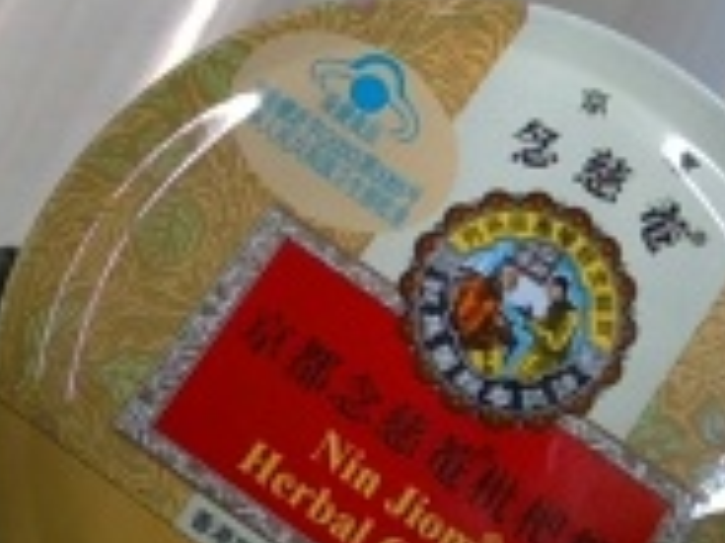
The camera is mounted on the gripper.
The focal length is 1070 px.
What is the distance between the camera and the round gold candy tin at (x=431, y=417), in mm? Close to 80mm.
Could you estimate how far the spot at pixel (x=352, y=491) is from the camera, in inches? Close to 3.1in.
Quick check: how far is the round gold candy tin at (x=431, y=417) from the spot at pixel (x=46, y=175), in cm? That's roughly 18.3cm.
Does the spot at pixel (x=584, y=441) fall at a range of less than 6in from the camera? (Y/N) Y.
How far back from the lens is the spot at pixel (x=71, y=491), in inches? I'd say 3.1in.
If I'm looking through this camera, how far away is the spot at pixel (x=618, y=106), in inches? Somewhere near 3.2in.
